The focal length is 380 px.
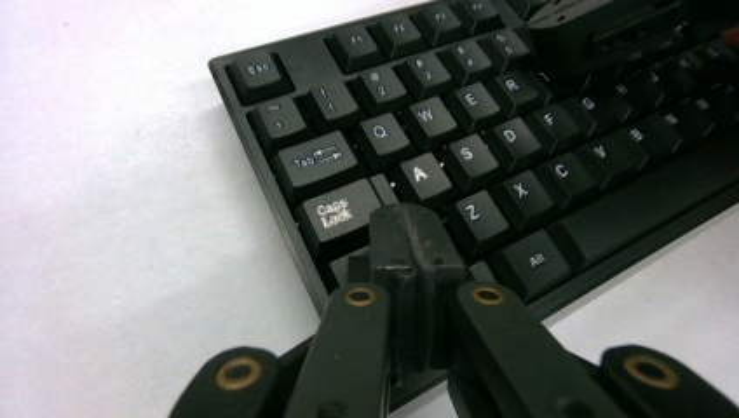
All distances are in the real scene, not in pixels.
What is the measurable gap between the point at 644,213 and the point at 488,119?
0.06 metres

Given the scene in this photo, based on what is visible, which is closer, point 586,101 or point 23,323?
point 23,323

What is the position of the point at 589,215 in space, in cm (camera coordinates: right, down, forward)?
(7.2, 0.2, 12.3)

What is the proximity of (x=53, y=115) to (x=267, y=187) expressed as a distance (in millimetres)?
92

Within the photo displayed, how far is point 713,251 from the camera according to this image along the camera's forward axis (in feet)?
0.47

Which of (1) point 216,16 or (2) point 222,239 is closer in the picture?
(2) point 222,239

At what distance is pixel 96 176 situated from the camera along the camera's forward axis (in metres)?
0.13

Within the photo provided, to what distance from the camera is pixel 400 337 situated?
75 millimetres

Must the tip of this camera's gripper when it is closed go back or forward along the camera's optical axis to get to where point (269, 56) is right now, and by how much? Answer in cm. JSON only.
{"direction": "forward", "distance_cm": 1.9}

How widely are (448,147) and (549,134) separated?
3.9 centimetres

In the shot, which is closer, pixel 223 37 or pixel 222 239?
pixel 222 239

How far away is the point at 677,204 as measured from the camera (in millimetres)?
131

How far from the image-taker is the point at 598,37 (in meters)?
0.13

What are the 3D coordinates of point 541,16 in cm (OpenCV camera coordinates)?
(6.5, -7.4, 14.3)

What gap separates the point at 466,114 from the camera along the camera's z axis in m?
0.13

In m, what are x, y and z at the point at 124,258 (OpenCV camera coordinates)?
(-0.078, 0.016, 0.119)

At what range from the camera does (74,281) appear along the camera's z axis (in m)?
0.11

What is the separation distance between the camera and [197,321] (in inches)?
4.47

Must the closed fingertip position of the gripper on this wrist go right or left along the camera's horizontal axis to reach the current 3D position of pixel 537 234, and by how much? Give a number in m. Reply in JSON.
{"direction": "right", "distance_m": 0.043}

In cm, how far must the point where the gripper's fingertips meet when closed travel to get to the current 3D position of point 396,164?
2.6

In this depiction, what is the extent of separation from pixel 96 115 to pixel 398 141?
0.11 m

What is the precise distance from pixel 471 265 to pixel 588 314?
0.05 meters

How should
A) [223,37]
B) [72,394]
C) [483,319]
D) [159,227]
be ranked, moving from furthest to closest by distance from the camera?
[223,37]
[159,227]
[72,394]
[483,319]

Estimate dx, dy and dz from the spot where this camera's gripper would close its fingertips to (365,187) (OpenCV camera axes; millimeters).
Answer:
(-11, -14, 3)

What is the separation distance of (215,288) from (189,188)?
1.48 inches

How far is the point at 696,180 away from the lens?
5.34 inches

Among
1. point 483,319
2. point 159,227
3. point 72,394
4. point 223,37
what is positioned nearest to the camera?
point 483,319
